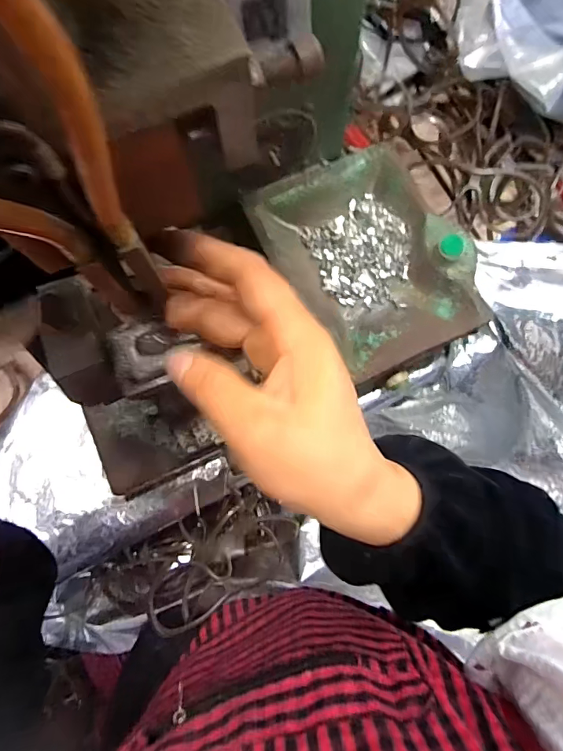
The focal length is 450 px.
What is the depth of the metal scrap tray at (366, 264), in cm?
40.8
